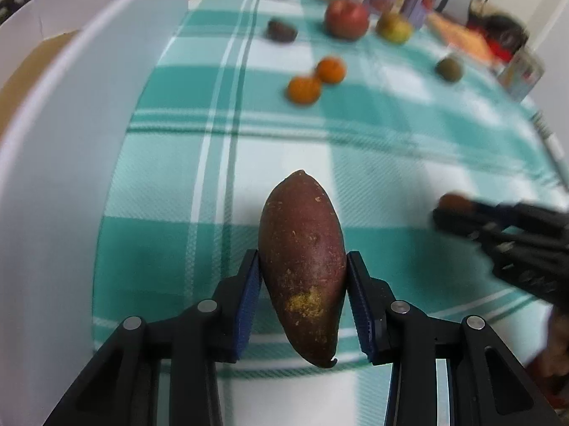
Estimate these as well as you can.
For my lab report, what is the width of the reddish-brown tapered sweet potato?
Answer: 35 mm.
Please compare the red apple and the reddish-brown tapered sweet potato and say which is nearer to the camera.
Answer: The reddish-brown tapered sweet potato.
